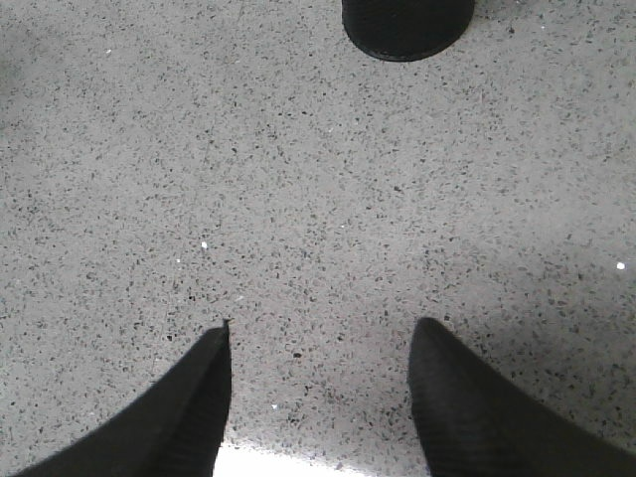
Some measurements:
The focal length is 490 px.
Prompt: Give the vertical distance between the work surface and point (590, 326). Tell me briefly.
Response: Its height is 0 millimetres.

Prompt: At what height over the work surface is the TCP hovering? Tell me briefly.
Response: I'd estimate 134 millimetres.

